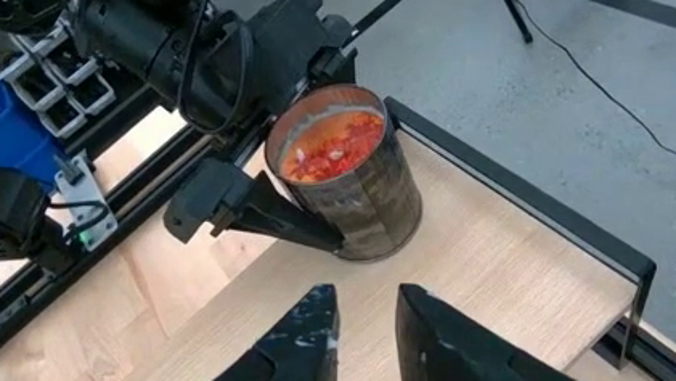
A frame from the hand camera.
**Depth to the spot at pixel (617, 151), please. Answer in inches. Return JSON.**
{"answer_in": 55.6}

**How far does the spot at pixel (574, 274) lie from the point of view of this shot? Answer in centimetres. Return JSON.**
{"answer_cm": 29.9}

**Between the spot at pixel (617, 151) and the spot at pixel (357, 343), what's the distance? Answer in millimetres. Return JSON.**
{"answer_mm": 1325}

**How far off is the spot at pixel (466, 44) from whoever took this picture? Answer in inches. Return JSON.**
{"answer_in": 72.8}

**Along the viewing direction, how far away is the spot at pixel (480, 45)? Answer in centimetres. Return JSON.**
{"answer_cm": 181.7}

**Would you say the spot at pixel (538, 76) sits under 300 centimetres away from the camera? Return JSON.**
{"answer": true}

